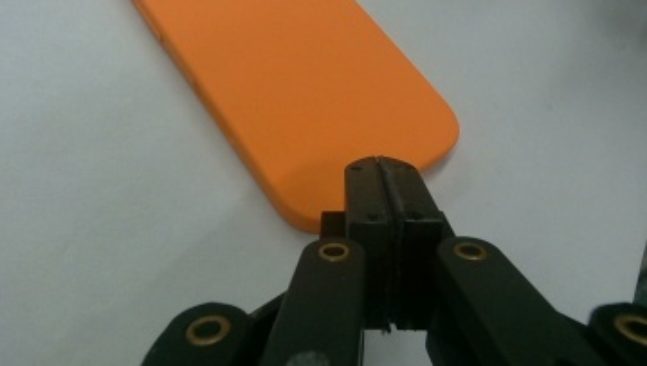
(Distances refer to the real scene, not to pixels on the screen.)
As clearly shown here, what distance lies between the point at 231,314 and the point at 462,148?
121 millimetres

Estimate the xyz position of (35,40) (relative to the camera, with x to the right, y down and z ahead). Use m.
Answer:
(-0.096, -0.048, 0.133)

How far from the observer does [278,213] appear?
12.5cm

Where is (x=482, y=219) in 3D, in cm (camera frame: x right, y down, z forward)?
(5.8, 1.3, 14.0)

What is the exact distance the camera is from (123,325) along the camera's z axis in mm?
102

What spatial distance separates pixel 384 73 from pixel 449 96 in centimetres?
3.6

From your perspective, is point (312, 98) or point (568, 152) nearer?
point (312, 98)

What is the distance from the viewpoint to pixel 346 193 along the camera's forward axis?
0.089 m

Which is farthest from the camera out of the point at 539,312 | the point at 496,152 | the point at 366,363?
the point at 496,152

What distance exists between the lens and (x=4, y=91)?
123 mm

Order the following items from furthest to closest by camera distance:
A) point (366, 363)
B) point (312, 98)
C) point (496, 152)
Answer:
point (496, 152)
point (312, 98)
point (366, 363)

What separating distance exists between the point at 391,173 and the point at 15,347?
9.9 cm

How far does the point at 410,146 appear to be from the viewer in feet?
0.442

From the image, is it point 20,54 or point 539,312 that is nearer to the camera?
point 539,312

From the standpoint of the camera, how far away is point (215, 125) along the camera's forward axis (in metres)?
0.134

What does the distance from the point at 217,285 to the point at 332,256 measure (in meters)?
0.054

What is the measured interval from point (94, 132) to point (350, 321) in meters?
0.108

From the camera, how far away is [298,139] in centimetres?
12.6

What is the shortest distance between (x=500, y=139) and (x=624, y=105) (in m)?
0.084

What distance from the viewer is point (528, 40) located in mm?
194

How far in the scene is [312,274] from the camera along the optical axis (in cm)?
6.5

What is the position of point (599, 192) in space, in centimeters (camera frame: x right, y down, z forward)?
(11.6, 0.4, 15.9)

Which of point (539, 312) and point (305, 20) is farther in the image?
point (305, 20)
